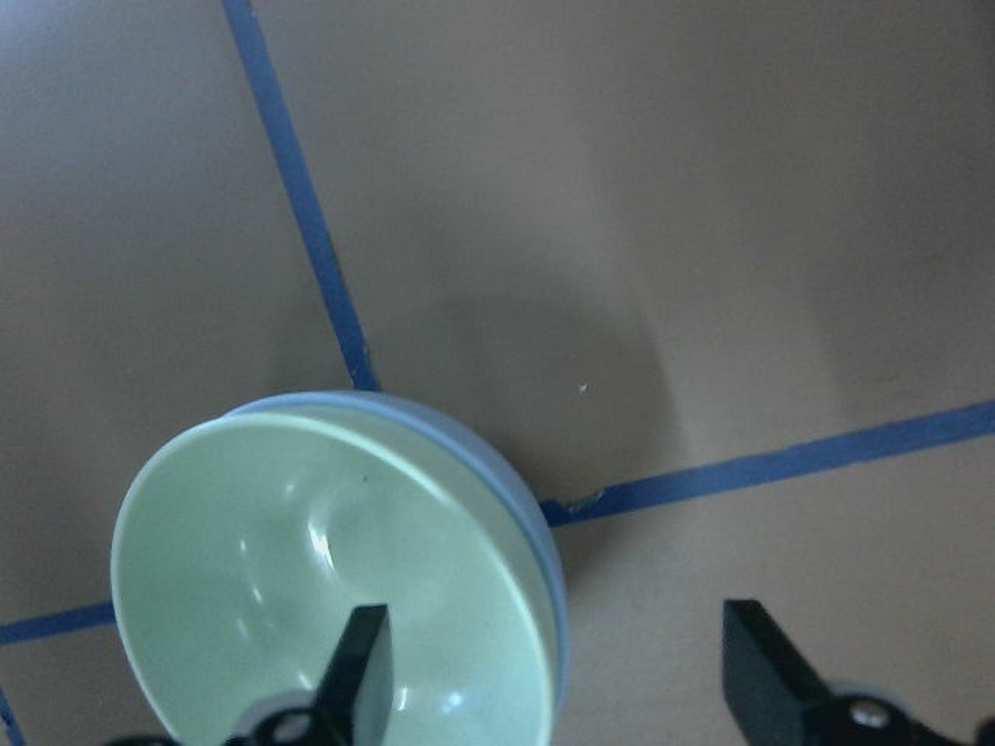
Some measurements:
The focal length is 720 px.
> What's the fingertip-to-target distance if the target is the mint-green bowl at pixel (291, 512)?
5.0 inches
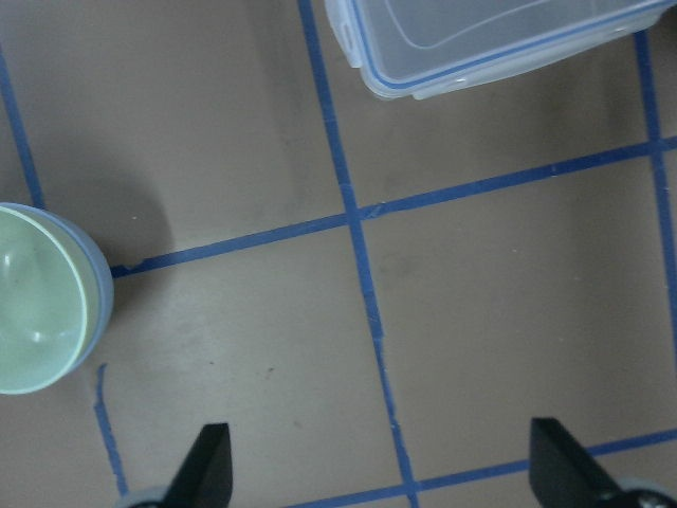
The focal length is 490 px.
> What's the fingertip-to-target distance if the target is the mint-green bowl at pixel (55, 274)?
13.5 inches
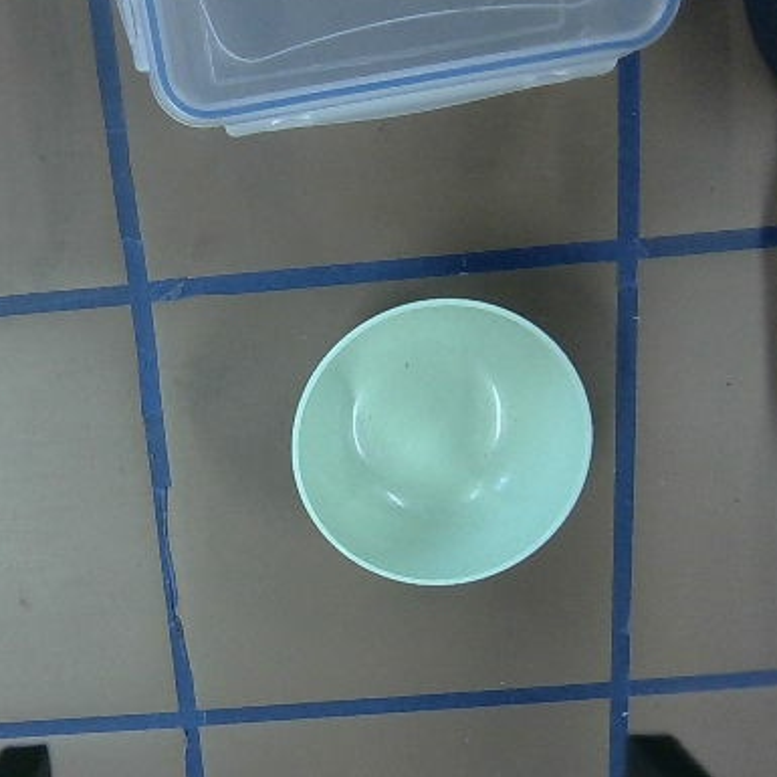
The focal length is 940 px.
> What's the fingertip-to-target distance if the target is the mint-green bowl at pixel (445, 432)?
12.9 inches
